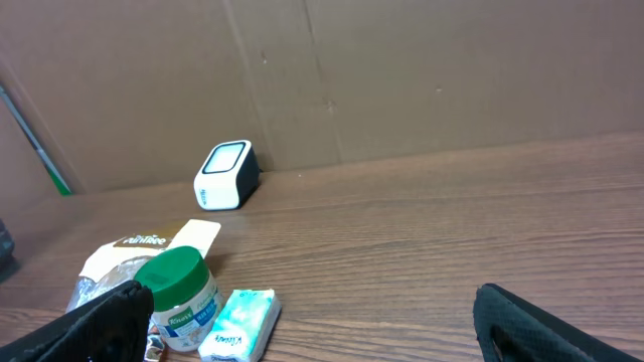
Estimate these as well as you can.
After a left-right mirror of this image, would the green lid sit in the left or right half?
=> Right.
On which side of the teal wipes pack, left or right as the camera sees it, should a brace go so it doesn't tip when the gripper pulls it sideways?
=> Right.
